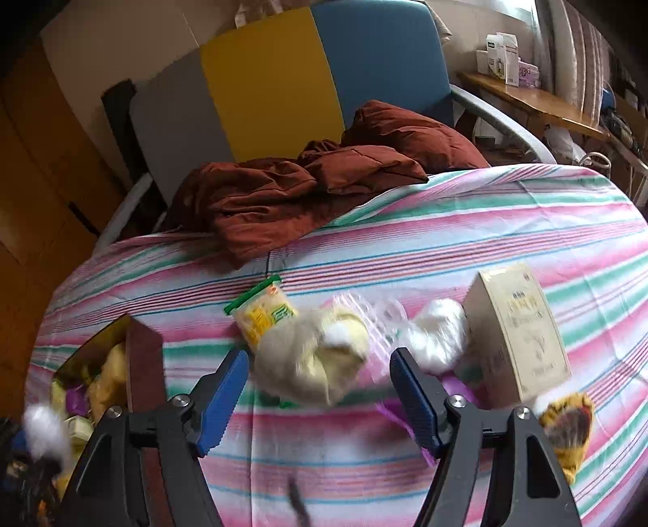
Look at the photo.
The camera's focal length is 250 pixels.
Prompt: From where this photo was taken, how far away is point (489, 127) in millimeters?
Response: approx. 863 mm

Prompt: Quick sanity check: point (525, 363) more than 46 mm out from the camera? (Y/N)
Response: Y

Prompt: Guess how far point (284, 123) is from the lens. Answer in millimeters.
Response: approx. 652 mm

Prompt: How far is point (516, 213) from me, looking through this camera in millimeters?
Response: approx. 224 mm

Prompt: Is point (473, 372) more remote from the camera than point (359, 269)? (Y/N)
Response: N

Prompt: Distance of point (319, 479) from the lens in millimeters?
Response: approx. 140 mm

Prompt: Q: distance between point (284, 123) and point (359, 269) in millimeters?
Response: approx. 654 mm

